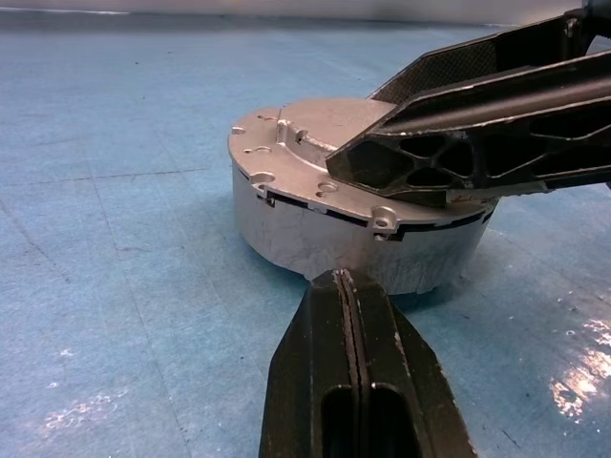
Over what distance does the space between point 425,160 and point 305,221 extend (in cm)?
3.5

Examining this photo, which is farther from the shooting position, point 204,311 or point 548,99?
point 204,311

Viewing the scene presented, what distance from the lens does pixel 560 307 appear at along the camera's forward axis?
0.140 m

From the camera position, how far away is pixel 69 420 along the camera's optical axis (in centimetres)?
8.8

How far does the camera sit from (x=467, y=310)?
131mm

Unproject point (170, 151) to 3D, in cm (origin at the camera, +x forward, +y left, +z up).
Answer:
(20.1, 7.4, 4.5)

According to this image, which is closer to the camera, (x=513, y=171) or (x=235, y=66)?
(x=513, y=171)

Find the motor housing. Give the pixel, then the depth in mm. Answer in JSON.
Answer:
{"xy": [315, 239], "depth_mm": 105}

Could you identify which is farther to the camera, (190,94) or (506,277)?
(190,94)

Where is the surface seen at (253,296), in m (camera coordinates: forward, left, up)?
(0.125, 0.018, -0.021)

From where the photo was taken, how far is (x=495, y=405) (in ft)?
0.342

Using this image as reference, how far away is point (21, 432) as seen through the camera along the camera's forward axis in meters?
0.085

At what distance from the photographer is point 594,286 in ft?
0.504

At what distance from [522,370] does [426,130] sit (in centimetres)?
8.3

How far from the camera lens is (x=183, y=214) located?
0.157 metres

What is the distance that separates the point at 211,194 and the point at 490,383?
131 millimetres

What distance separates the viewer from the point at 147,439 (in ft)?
0.286

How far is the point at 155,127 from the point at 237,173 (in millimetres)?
138
